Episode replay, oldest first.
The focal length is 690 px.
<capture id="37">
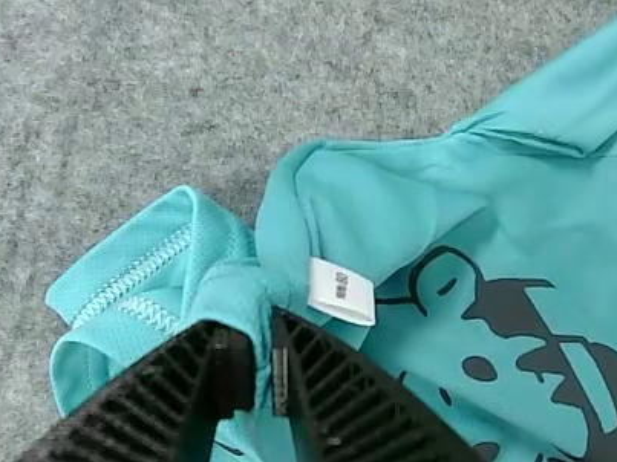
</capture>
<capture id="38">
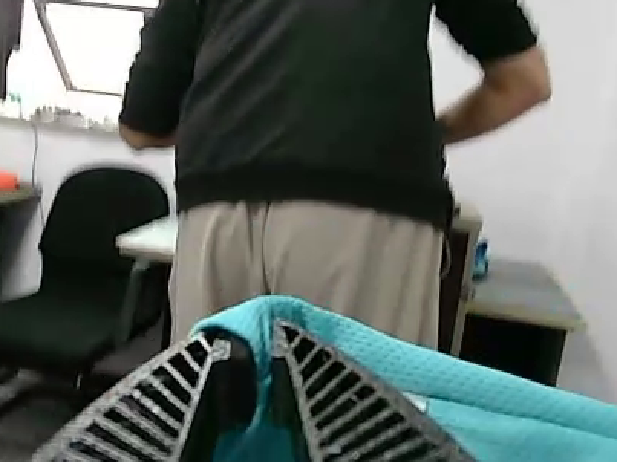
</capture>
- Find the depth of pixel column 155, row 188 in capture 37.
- 0.278 m
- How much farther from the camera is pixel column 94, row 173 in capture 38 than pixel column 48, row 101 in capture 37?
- 1.789 m
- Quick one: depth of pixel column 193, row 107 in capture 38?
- 0.776 m
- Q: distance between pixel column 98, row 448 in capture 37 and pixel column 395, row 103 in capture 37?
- 0.227 m
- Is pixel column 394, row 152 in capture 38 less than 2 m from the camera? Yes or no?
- Yes
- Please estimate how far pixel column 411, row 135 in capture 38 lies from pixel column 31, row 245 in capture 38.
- 1.839 m
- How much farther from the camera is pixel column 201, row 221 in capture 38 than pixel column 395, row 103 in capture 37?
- 0.467 m
